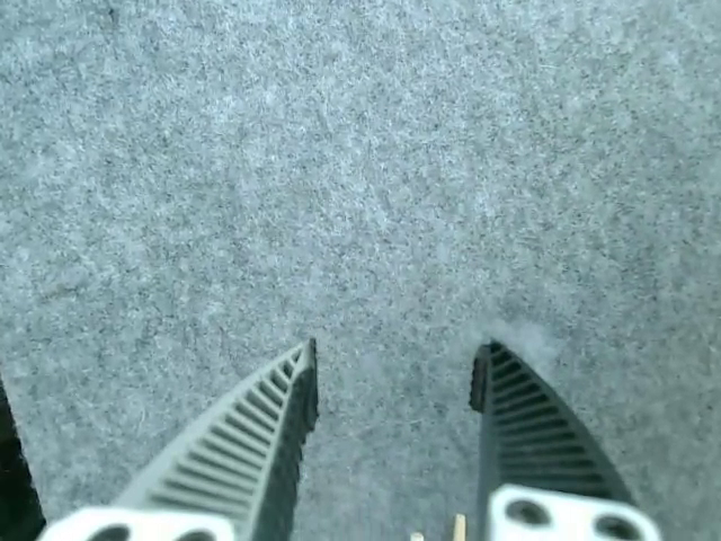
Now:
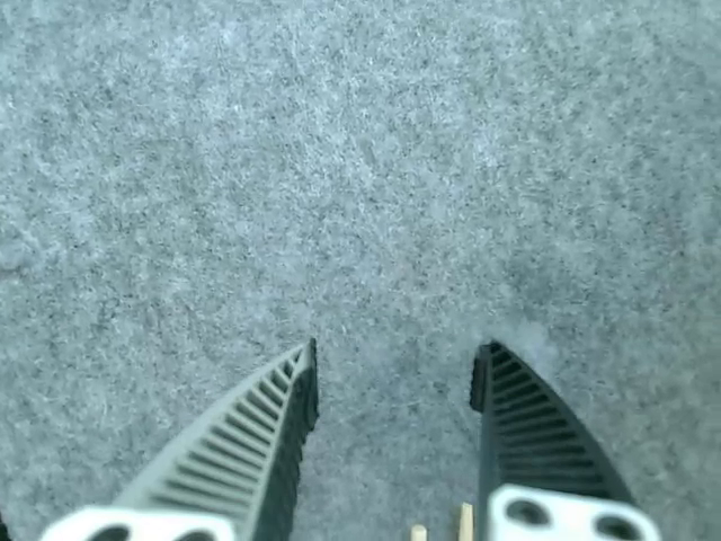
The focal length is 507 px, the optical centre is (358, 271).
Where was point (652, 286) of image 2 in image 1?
[628, 326]
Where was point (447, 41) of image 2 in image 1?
[455, 108]
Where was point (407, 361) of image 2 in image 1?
[411, 383]
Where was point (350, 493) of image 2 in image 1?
[356, 501]
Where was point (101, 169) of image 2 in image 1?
[154, 205]
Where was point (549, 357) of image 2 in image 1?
hidden
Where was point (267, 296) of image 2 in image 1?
[291, 321]
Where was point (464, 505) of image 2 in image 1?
[458, 515]
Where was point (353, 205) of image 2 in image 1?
[369, 244]
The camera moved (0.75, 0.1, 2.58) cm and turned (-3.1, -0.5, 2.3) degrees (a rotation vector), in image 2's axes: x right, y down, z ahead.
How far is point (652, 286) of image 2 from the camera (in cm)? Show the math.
Same point in image 1: (628, 326)
Lens distortion: small
With the camera's turn undone = (628, 326) rotated by (3.1, 0.5, -2.3) degrees = (634, 288)
Disparity in x = 634 - 652 = -18 px
Pixels from centre = 634 - 358 = 276 px
Depth = (focal length * move right - pixels from centre * move ahead) / disparity = (507 * 0.75 - 276 * 2.58) / (-18) = (380.25 - 712.08) / (-18) = -331.83 / (-18) = 18.4 cm
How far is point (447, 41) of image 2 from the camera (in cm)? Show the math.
Same point in image 1: (455, 108)
Lens distortion: small
With the camera's turn undone = (455, 108) rotated by (3.1, 0.5, -2.3) degrees = (454, 73)
Disparity in y = 73 - 41 = 32 px
Pixels from centre = 73 - 271 = -198 px
Depth = (focal length * move down - pixels from centre * move ahead) / disparity = (507 * 0.1 - (-198) * 2.58) / 32 = (50.7 - (-510.84)) / 32 = 561.54 / 32 = 17.5 cm
